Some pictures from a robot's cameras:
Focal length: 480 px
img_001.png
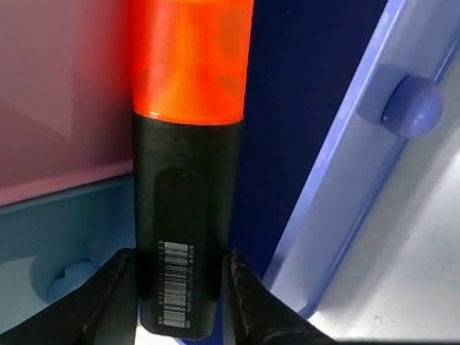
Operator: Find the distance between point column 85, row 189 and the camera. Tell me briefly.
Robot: About 12.4 centimeters from the camera.
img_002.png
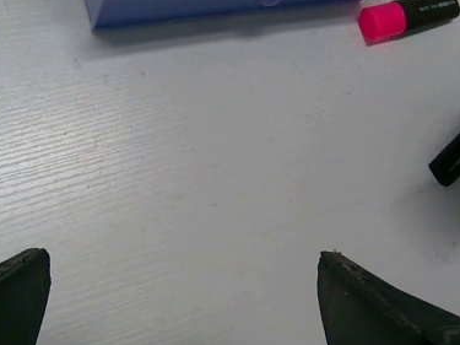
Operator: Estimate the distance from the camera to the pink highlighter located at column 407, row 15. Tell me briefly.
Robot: I'd estimate 40.0 centimeters.
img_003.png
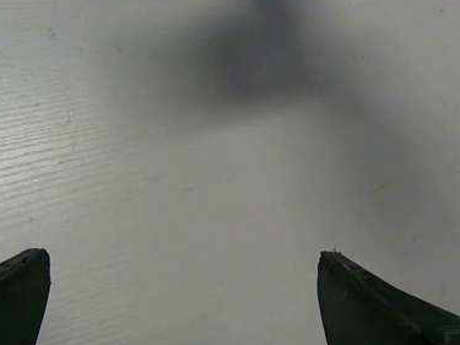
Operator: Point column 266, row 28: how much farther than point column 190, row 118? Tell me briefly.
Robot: Depth difference is 5.1 centimeters.
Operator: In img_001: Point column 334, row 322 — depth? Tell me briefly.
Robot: 22.8 centimeters, roughly.
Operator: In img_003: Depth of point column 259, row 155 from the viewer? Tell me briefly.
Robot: Somewhere near 34.2 centimeters.
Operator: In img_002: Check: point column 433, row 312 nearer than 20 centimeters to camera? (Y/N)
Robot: Y.
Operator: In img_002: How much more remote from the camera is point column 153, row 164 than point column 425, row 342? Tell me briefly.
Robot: It's 22.4 centimeters farther away.
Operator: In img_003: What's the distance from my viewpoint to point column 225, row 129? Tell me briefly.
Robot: That's 33.1 centimeters.
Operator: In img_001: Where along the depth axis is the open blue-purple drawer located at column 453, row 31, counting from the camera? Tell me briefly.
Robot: Roughly 16.5 centimeters from the viewpoint.
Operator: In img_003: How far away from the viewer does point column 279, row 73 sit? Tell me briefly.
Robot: Approximately 36.7 centimeters.
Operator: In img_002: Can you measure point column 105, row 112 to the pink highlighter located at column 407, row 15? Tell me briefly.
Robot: Best guess: 25.6 centimeters.
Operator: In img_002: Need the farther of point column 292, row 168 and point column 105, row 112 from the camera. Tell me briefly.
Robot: Point column 292, row 168 is further away.
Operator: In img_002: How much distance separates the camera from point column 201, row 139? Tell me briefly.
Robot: Around 32.1 centimeters.
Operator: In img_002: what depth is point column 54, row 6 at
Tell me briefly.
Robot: Roughly 29.8 centimeters from the viewpoint.
